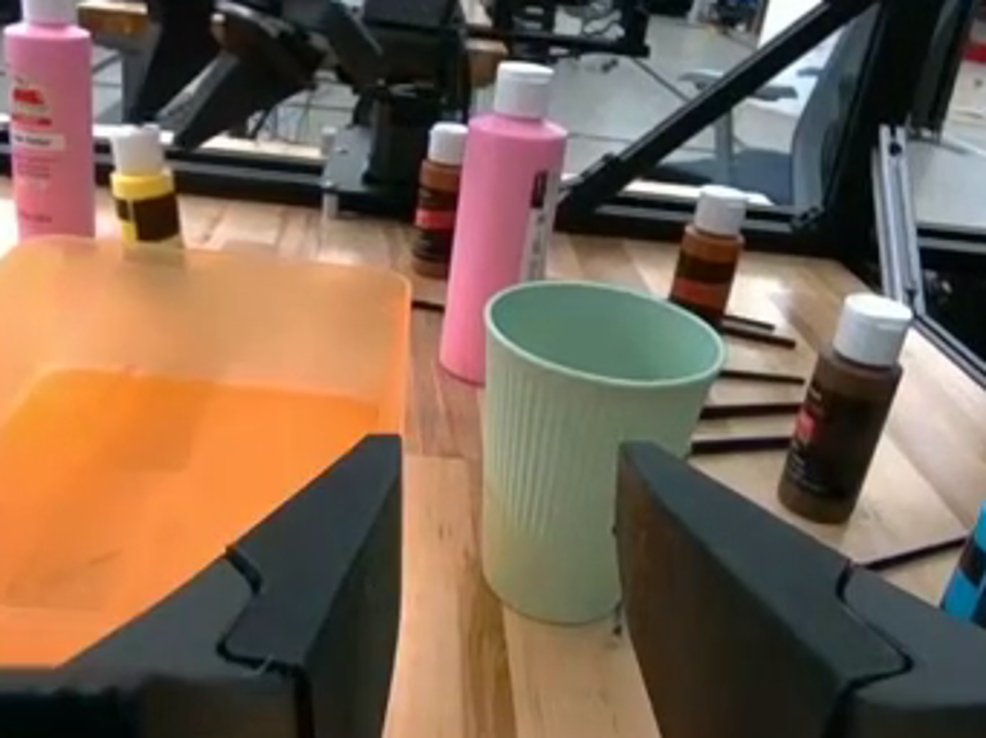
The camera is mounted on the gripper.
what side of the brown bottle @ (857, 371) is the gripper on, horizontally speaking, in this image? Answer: Left.
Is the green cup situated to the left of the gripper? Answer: Nope.
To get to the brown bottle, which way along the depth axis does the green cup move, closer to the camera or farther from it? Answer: Farther.
